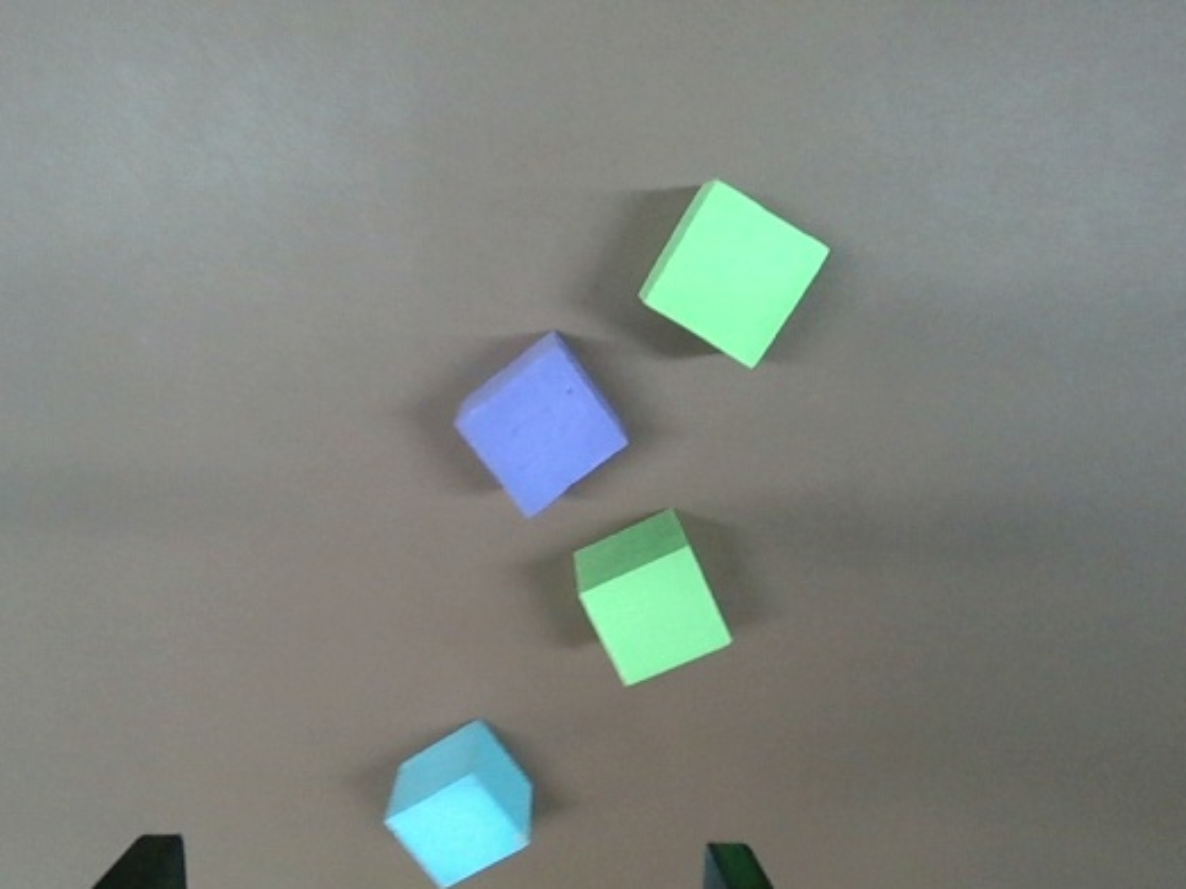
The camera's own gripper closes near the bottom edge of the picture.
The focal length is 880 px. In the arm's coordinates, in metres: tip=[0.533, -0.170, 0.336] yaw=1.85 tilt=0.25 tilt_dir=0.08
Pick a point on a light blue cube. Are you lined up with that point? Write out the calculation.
Light blue cube: at (461, 803)
Going straight down, the gripper lands at: (507, 494)
Error right in the picture ≈ -0.030 m
Error up in the picture ≈ -0.184 m
Picture right, in the arm's axes = (cos(yaw), sin(yaw)) = (cos(1.85), sin(1.85)) = (-0.276, 0.961)
Picture up, in the arm's axes = (-sin(yaw), cos(yaw)) = (-0.961, -0.276)
Move = error right × picture right + error up × picture up = -0.030 × (-0.276, 0.961) + (-0.184) × (-0.961, -0.276) = (0.185, 0.022) m
New position = tip + move = (0.533, -0.170) + (0.185, 0.022) = (0.718, -0.148) m
Distance to move = √(0.185² + 0.022²) = 0.186 m
Lined up (within 0.02 m)? 0.186 ≥ 0.02, so no
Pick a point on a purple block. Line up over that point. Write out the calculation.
Purple block: at (536, 420)
Going straight down, the gripper lands at: (507, 494)
Error right in the picture ≈ 0.013 m
Error up in the picture ≈ 0.036 m
Picture right, in the arm's axes = (cos(yaw), sin(yaw)) = (cos(1.85), sin(1.85)) = (-0.276, 0.961)
Picture up, in the arm's axes = (-sin(yaw), cos(yaw)) = (-0.961, -0.276)
Move = error right × picture right + error up × picture up = 0.013 × (-0.276, 0.961) + 0.036 × (-0.961, -0.276) = (-0.038, 0.003) m
New position = tip + move = (0.533, -0.170) + (-0.038, 0.003) = (0.495, -0.167) m
Distance to move = √((-0.038)² + 0.003²) = 0.038 m
Already lined up (within 0.02 m)? 0.038 ≥ 0.02, so no
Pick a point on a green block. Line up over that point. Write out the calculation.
Green block: at (733, 271)
Going straight down, the gripper lands at: (507, 494)
Error right in the picture ≈ 0.102 m
Error up in the picture ≈ 0.104 m
Picture right, in the arm's axes = (cos(yaw), sin(yaw)) = (cos(1.85), sin(1.85)) = (-0.276, 0.961)
Picture up, in the arm's axes = (-sin(yaw), cos(yaw)) = (-0.961, -0.276)
Move = error right × picture right + error up × picture up = 0.102 × (-0.276, 0.961) + 0.104 × (-0.961, -0.276) = (-0.128, 0.069) m
New position = tip + move = (0.533, -0.170) + (-0.128, 0.069) = (0.405, -0.101) m
Distance to move = √((-0.128)² + 0.069²) = 0.145 m
Already lined up (within 0.02 m)? 0.145 ≥ 0.02, so no
